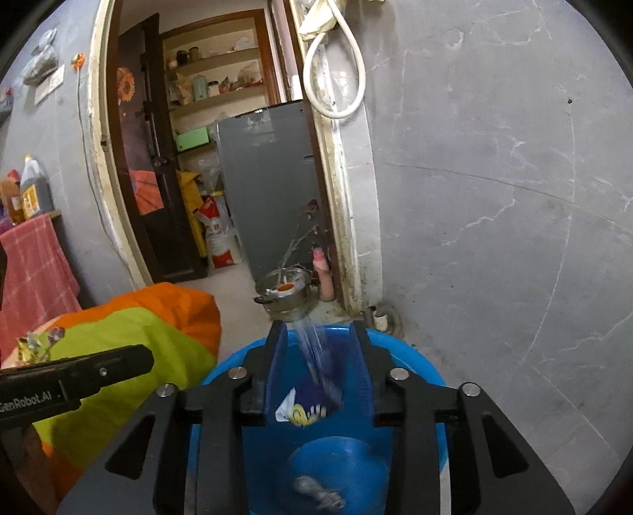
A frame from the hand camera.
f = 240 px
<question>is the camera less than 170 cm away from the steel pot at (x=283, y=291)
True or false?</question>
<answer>True</answer>
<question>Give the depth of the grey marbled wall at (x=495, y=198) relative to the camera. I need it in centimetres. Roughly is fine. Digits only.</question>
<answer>32</answer>
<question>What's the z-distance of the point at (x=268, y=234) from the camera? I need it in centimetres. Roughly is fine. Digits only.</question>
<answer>109</answer>
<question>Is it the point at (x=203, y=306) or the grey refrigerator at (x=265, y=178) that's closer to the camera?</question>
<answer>point at (x=203, y=306)</answer>
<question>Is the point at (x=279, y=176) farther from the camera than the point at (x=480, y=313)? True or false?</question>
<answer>True</answer>
